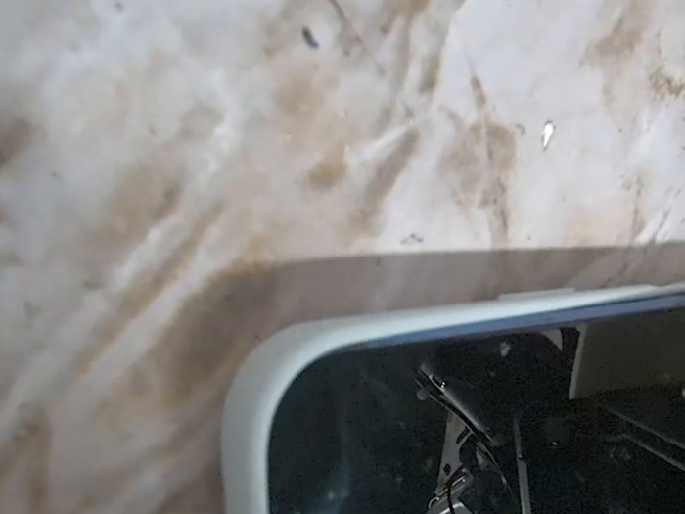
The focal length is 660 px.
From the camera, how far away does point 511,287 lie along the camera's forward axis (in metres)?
0.119

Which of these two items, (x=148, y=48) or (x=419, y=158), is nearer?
(x=148, y=48)

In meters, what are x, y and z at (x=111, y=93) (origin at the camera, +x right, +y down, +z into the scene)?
(-0.026, -0.016, 0.080)

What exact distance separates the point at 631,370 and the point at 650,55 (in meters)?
0.061

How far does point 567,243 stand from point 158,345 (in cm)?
8.1

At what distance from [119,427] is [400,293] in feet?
0.152

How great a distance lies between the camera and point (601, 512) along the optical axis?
11.7 centimetres

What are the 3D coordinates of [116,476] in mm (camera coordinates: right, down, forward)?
(-28, 25, 79)

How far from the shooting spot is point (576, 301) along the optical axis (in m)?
0.117

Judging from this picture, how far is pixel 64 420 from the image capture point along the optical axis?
76mm

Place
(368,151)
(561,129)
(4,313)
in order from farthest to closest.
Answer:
(561,129), (368,151), (4,313)

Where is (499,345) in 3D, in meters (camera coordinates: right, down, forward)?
(0.025, 0.014, 0.103)

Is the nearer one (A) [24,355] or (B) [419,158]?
(A) [24,355]

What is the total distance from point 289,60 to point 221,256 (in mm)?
26

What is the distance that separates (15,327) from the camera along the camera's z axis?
0.073 metres

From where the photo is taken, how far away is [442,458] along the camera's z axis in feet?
0.318

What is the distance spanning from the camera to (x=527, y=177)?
121 mm

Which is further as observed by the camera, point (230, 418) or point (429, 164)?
point (429, 164)

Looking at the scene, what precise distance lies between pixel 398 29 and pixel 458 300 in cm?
4.0

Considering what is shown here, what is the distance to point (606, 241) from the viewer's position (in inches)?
5.30

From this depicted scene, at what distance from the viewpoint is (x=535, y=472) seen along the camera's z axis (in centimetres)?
10.8

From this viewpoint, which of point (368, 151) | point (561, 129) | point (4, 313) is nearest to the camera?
point (4, 313)
